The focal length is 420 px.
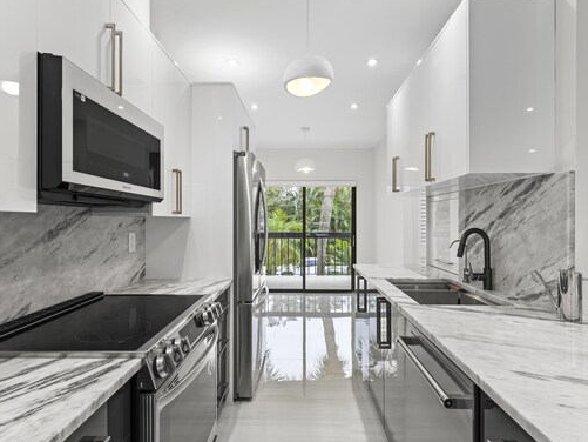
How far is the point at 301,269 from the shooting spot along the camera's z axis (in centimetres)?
772

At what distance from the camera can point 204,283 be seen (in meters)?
2.65

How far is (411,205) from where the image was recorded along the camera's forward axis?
4.84 metres

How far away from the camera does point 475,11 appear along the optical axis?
1747 mm

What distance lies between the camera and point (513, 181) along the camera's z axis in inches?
84.8

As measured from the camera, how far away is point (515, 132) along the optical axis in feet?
5.73

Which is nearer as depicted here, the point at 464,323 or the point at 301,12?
the point at 464,323

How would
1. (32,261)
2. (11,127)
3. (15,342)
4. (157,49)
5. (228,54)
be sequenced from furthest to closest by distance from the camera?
(228,54), (157,49), (32,261), (15,342), (11,127)

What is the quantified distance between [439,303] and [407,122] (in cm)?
117

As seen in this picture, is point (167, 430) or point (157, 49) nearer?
point (167, 430)

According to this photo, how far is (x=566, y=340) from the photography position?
130 cm

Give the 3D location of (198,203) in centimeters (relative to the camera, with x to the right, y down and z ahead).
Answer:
(-65, -12, 288)

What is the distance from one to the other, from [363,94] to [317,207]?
3355mm

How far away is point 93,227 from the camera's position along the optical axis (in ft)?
7.20

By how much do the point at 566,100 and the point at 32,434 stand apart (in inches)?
79.0

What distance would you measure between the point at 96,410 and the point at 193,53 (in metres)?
3.14

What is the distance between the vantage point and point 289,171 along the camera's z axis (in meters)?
7.61

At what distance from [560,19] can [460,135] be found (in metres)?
0.59

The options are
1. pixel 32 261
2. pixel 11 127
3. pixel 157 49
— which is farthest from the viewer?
pixel 157 49

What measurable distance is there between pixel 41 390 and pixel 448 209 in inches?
116

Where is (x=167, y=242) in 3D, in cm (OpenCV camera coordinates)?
(-86, 15, 289)

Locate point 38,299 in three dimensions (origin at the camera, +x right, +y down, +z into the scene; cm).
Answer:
(-104, 32, 172)

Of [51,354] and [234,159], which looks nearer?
[51,354]
